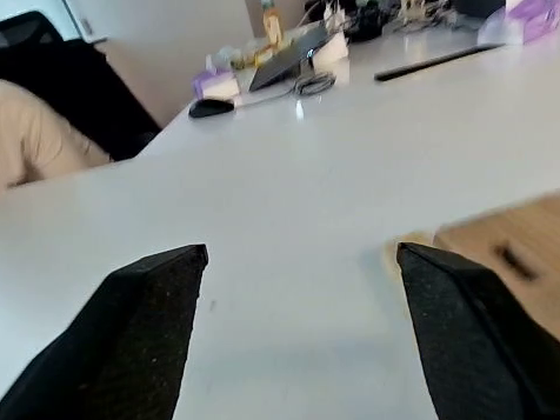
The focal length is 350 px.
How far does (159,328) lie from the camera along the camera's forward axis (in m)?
0.07

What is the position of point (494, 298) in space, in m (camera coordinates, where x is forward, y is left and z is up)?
(0.063, -0.039, -0.016)

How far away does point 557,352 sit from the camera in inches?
2.12

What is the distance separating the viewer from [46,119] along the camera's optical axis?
988 millimetres

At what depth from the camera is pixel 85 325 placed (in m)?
0.06

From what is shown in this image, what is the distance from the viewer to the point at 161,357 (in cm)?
7.3

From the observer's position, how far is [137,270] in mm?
74

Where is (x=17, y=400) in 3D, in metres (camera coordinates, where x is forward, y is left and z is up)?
(0.053, 0.040, -0.029)

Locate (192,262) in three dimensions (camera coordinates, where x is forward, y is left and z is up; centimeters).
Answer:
(9.5, 2.3, -1.4)

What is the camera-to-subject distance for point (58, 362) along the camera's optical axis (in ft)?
0.18

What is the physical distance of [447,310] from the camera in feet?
0.23

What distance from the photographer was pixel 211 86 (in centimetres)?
93.6
